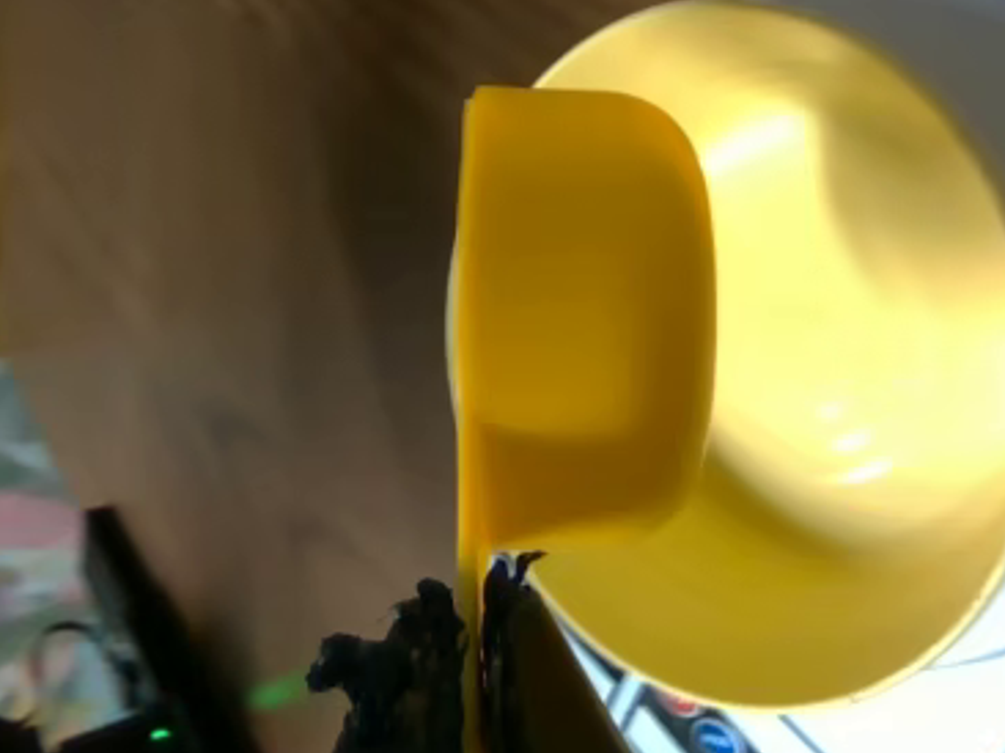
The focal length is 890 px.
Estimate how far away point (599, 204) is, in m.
0.10
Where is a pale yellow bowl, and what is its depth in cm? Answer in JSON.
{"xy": [822, 567], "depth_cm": 16.8}
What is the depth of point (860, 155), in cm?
15.5
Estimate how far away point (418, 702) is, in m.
0.07
